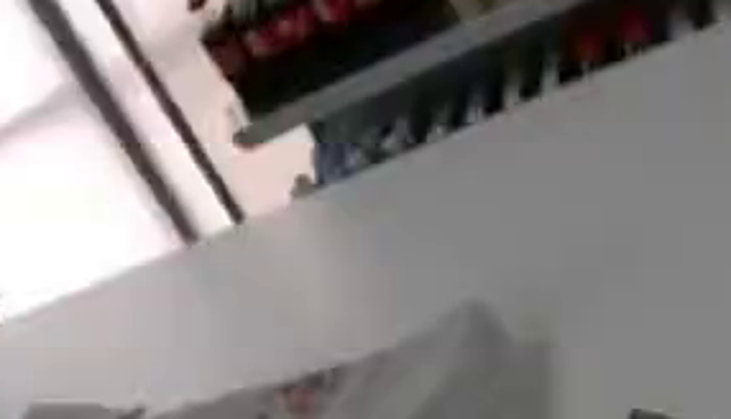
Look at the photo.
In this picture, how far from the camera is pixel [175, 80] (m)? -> That's 2.275 metres.
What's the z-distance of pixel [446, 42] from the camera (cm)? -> Somewhere near 134.7 centimetres.
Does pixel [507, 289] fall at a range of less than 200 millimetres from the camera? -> no
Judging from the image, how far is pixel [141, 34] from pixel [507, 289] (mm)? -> They're about 2020 millimetres apart.
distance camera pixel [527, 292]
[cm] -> Maybe 37.0 centimetres.
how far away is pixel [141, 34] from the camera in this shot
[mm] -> About 2242 millimetres.
